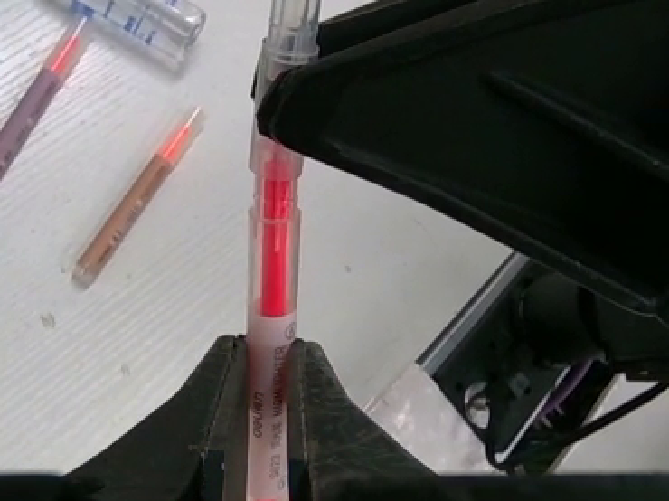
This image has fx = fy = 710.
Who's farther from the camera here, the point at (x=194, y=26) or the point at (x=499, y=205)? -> the point at (x=194, y=26)
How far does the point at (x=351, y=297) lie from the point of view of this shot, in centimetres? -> approximately 43.7 centimeters
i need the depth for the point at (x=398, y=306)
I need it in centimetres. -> approximately 45.2 centimeters
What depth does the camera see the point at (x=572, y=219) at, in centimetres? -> approximately 13.4 centimeters
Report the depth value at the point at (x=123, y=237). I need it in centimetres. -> approximately 37.3 centimeters
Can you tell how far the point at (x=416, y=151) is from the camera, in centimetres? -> approximately 12.3 centimeters
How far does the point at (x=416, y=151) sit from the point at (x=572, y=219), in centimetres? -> approximately 3.4 centimeters
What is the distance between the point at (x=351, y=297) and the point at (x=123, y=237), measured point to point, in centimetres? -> approximately 14.3 centimeters
